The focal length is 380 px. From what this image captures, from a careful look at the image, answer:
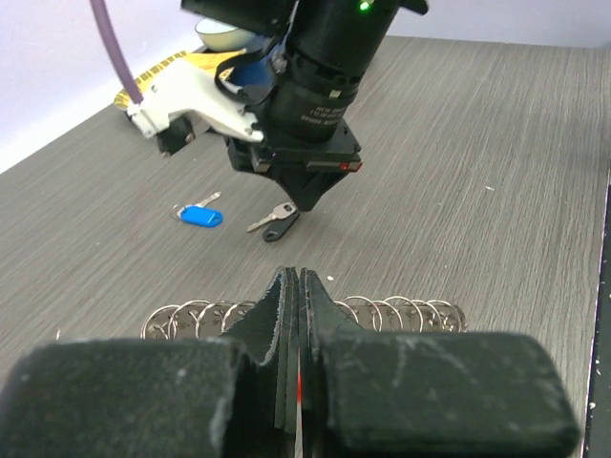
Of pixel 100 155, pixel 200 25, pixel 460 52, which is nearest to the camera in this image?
pixel 100 155

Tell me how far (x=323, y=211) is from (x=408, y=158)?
12.0 cm

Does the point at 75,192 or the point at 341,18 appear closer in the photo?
the point at 341,18

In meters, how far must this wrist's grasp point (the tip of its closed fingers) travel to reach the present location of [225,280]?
0.199

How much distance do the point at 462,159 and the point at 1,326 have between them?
47.7 cm

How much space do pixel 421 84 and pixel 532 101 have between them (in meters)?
0.143

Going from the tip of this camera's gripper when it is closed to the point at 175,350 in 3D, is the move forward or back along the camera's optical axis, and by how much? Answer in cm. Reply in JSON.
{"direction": "back", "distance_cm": 11.6}

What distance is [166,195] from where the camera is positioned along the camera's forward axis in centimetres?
43.2

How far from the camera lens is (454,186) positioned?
37.5 centimetres

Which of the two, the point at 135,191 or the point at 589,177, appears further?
the point at 135,191

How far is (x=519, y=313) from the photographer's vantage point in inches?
10.75

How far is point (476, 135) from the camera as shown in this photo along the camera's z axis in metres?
0.427

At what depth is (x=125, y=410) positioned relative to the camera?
3.0 cm

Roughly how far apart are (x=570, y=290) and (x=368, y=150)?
24.4cm

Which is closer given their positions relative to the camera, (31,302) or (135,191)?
(31,302)

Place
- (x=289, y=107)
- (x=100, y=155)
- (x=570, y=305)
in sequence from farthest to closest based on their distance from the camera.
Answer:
(x=100, y=155) > (x=570, y=305) > (x=289, y=107)

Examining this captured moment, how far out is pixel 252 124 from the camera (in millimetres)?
250

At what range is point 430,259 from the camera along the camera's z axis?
1.044 ft

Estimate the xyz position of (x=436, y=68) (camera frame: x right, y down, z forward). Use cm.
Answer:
(19.4, -24.2, 55.4)

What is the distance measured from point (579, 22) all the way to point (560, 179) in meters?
0.354

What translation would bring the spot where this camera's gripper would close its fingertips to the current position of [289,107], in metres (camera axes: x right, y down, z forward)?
(-0.008, -0.100, 0.098)

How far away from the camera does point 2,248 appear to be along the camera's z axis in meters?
0.409

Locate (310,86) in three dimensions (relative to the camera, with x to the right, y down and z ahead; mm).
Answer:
(3, -91, 234)

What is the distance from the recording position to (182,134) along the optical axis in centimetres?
23.8

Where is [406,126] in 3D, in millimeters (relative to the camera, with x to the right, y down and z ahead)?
(122, -128, 459)

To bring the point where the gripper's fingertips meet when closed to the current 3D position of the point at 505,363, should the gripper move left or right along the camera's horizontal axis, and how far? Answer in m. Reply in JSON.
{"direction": "right", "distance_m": 0.021}

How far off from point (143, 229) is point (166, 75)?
0.210 m
